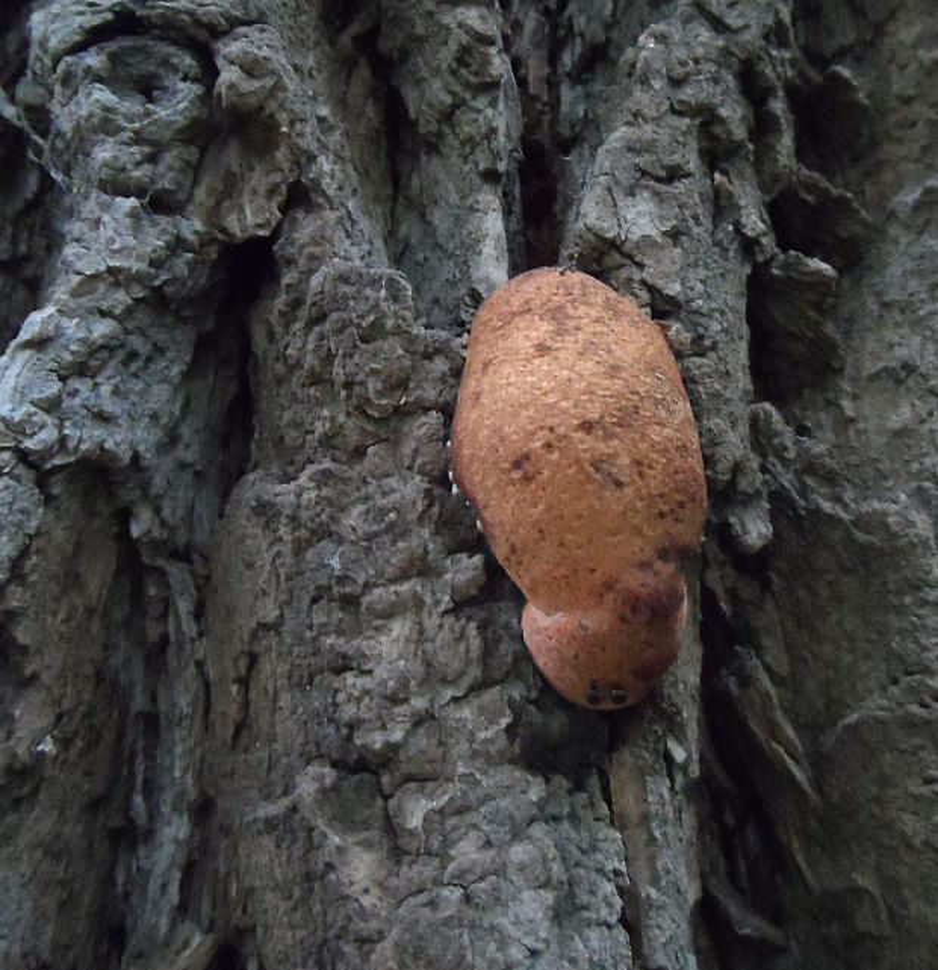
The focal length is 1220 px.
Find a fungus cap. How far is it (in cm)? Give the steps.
Location: (583, 477)
Edges: (546, 271), (622, 704)
Apparent size = sqrt((622 - 546)**2 + (704 - 271)**2) = 440 px
Real size ~ 12.5 cm
Depth = focal length * real size / apparent size = 1220 * 12.5 / 440 = 34.7 cm
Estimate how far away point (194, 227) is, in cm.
42.0
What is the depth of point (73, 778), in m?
0.38
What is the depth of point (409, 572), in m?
0.38
